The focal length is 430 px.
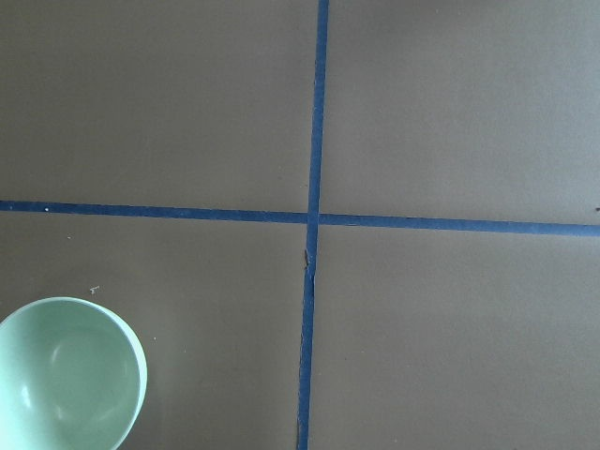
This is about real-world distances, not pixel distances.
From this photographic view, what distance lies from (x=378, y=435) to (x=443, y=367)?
83 mm

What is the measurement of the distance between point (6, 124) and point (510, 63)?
19.34 inches

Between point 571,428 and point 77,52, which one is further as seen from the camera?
point 77,52

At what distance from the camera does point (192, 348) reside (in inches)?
15.51

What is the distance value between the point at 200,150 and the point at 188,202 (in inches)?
1.99

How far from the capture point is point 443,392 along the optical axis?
1.255 feet

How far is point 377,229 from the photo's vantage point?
1.312ft

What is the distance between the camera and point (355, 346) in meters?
0.389

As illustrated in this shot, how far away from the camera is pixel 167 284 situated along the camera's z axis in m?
0.401

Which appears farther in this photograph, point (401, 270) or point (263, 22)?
point (263, 22)

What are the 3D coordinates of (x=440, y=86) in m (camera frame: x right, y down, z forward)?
(0.132, -0.130, 0.412)

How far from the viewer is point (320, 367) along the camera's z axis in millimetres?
388

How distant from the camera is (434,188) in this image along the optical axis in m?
0.402

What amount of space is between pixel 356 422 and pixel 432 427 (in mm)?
66

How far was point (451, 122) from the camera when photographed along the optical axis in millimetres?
408

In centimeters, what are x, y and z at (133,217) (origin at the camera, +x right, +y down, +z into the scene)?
(-15.8, -0.5, 40.8)

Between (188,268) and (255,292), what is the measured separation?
6.6 cm

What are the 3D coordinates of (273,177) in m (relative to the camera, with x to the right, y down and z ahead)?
(-0.026, -0.043, 0.408)

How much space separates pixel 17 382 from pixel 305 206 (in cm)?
29.1

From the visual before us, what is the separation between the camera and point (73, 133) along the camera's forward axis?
419 mm

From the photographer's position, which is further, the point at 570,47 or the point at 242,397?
the point at 570,47
